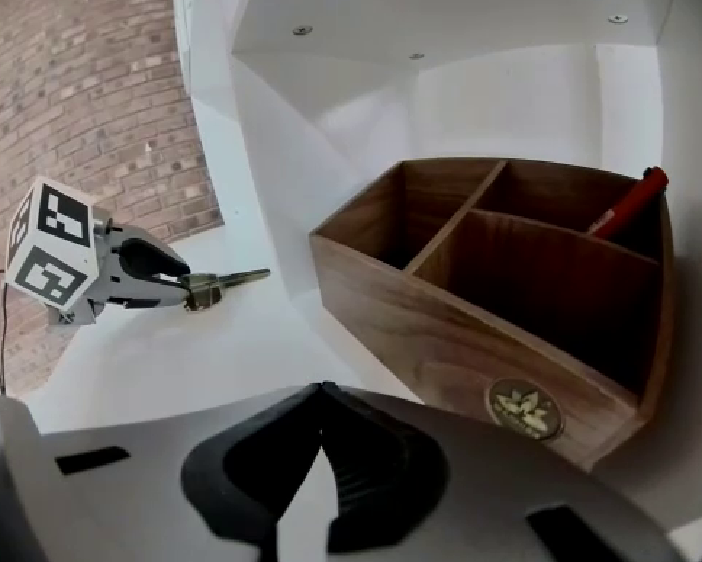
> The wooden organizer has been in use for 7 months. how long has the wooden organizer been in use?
It has been in use for 7 months.
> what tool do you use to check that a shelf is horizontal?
A spirit level.
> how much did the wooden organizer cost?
Can't tell from the photo.
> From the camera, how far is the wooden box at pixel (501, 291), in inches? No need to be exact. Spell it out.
four inches
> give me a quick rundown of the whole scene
A wooden organizer with several compartments sits inside a white cubby, with a red marker-like object leaning in a back compartment. A second gripper with black-and-white fiducial markers on a cube is at the left, in front of a brick-patterned surface. The camera's own dark gripper fingers show at the bottom.
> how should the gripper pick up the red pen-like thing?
Pinch it near its exposed upper end and draw it out along its own tilt so it doesn't catch on the compartment walls.
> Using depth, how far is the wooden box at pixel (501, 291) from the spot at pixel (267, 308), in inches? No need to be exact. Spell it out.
eight inches
